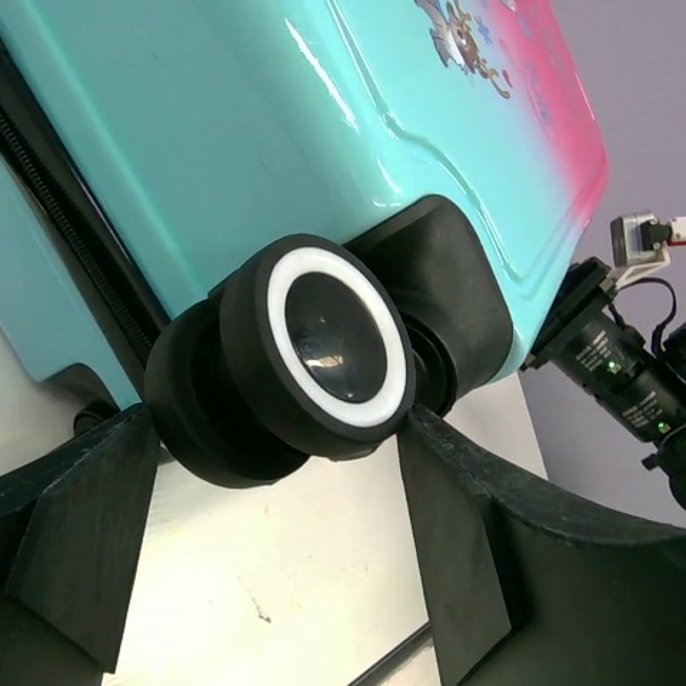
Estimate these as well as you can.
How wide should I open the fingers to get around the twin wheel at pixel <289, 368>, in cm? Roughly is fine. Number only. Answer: 7
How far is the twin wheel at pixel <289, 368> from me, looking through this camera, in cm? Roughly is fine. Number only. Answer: 12
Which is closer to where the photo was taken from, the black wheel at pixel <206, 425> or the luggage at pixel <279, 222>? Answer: black wheel
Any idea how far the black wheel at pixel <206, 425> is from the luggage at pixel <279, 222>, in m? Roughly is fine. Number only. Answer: 0.06
